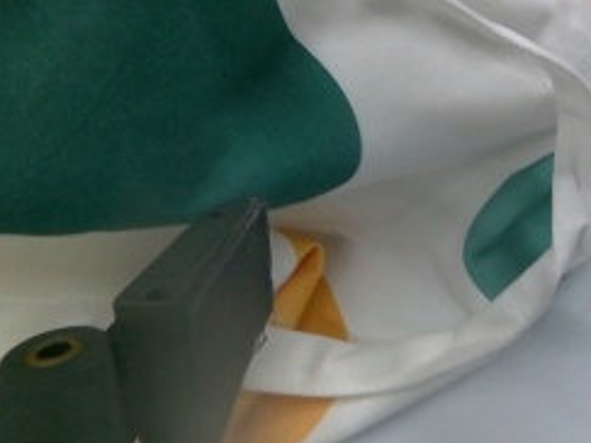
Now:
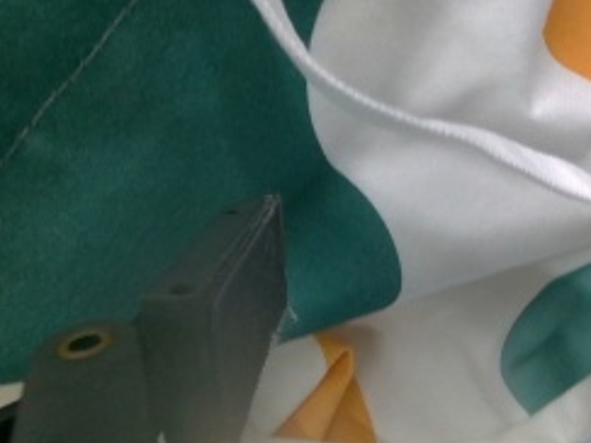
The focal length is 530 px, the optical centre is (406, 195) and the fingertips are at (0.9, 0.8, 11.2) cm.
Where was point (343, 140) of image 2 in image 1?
[303, 8]
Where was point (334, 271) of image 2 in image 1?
[296, 138]
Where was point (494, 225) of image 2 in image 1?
[451, 99]
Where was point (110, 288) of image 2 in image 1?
[82, 132]
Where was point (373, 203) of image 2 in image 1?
[333, 74]
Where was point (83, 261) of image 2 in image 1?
[53, 99]
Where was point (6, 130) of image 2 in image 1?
out of view
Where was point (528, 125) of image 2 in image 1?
out of view
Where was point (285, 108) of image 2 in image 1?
out of view
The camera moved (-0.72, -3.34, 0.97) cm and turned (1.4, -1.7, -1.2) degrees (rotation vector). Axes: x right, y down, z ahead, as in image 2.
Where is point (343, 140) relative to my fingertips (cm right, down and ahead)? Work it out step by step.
Match in image 1: (303, 8)
Lens distortion: small
Without the rotation = (303, 8) rotated by (-1.4, 1.7, 1.2) degrees = (324, 21)
Disparity in y = 21 - 140 = -119 px
Pixels from centre = 21 - 195 = -174 px
Depth = (focal length * move down - pixels from centre * move ahead) / disparity = (530 * (-3.34) - (-174) * 0.97) / (-119) = (-1770.2 - (-168.78)) / (-119) = -1601.42 / (-119) = 13.5 cm
Right of the camera = (x - centre x) * depth / focal length = (343 - 406) * 13.5 / 530 = -1.6 cm
Down from the camera = (y - centre y) * depth / focal length = (140 - 195) * 13.5 / 530 = -1.4 cm
Offset = (right, down, depth) - fingertips = (-1.6, -1.4, 13.5) - (0.9, 0.8, 11.2) = (-2.5, -2.2, 2.3) cm
Between the fingers? no
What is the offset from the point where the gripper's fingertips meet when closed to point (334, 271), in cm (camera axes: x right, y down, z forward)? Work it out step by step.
Match in image 1: (296, 138)
Lens distortion: small
Without the rotation = (296, 138) rotated by (-1.4, 1.7, 1.2) degrees = (314, 149)
Disparity in y = 149 - 271 = -122 px
Pixels from centre = 149 - 195 = -46 px
Depth = (focal length * move down - pixels from centre * move ahead) / disparity = (530 * (-3.34) - (-46) * 0.97) / (-122) = (-1770.2 - (-44.62)) / (-122) = -1725.58 / (-122) = 14.1 cm
Right of the camera = (x - centre x) * depth / focal length = (334 - 406) * 14.1 / 530 = -1.9 cm
Down from the camera = (y - centre y) * depth / focal length = (271 - 195) * 14.1 / 530 = 2.0 cm
Offset = (right, down, depth) - fingertips = (-1.9, 2.0, 14.1) - (0.9, 0.8, 11.2) = (-2.8, 1.2, 2.9) cm
Between the fingers? no
